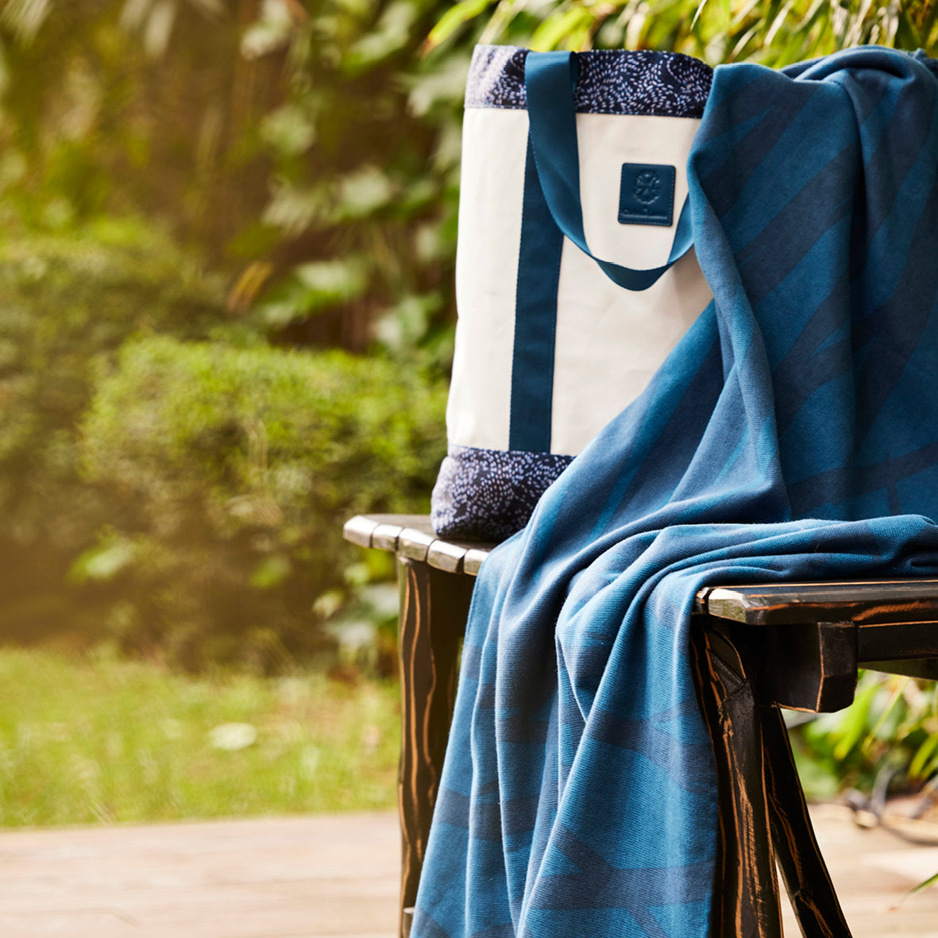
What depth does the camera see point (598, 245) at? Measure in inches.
62.4 inches
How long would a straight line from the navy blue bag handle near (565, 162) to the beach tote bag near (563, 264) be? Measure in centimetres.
9.1 centimetres
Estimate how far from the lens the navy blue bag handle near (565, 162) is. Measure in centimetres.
157.3 centimetres
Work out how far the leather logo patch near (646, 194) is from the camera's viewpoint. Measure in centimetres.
157.6 centimetres
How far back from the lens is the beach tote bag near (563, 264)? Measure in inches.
62.8 inches
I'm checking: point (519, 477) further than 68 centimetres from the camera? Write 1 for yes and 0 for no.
1
